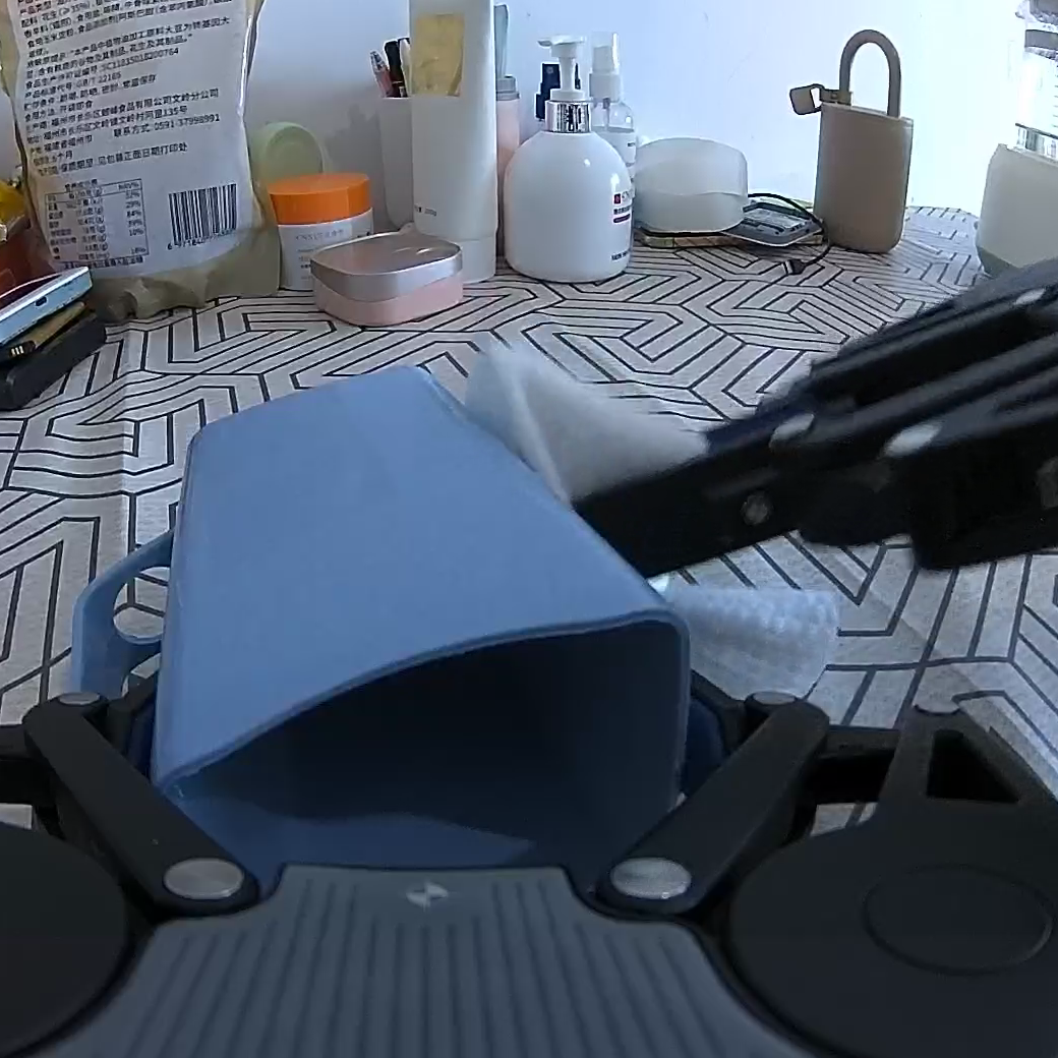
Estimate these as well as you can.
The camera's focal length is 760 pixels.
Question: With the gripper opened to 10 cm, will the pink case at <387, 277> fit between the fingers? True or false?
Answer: True

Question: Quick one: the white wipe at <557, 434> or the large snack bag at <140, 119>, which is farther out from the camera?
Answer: large snack bag

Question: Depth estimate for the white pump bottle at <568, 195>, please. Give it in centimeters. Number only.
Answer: 39.4

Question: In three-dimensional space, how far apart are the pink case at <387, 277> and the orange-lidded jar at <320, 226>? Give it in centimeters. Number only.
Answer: 7.3

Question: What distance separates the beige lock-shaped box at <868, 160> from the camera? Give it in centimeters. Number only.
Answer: 44.6

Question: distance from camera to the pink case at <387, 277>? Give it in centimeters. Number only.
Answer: 36.1

